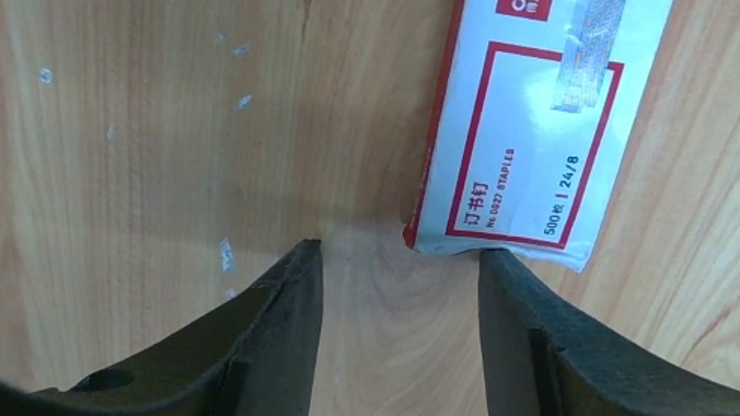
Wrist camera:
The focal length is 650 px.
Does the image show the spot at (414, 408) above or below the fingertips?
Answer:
In the image, the spot at (414, 408) is below the fingertips.
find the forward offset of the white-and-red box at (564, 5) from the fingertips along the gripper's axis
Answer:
1.9 centimetres more.
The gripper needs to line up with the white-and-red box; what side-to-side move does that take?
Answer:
About 3.0 centimetres to the right.
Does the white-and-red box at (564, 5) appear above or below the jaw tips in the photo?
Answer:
The white-and-red box at (564, 5) appears above the jaw tips in the photo.
